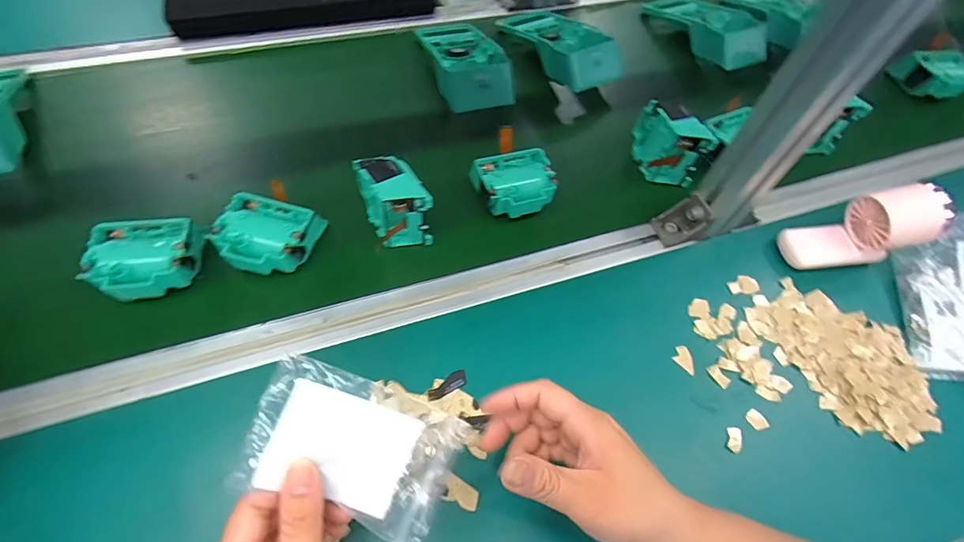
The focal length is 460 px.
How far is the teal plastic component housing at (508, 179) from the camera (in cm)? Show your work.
Opposite edges: (471, 183), (557, 183)
Actual size: about 8.8 cm
Apparent size = 557 - 471 = 86 px
Distance = focal length * actual size / apparent size = 460 * 8.8 / 86 = 47.1 cm
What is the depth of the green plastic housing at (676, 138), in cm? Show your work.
Opposite edges: (641, 112), (706, 164)
Actual size: about 9.2 cm
Apparent size = sqrt((706 - 641)^2 + (164 - 112)^2) = 83 px
Distance = focal length * actual size / apparent size = 460 * 9.2 / 83 = 51.0 cm
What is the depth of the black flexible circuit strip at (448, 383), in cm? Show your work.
Opposite edges: (427, 395), (466, 375)
Actual size: about 3.6 cm
Apparent size = sqrt((466 - 427)^2 + (395 - 375)^2) = 44 px
Distance = focal length * actual size / apparent size = 460 * 3.6 / 44 = 37.6 cm
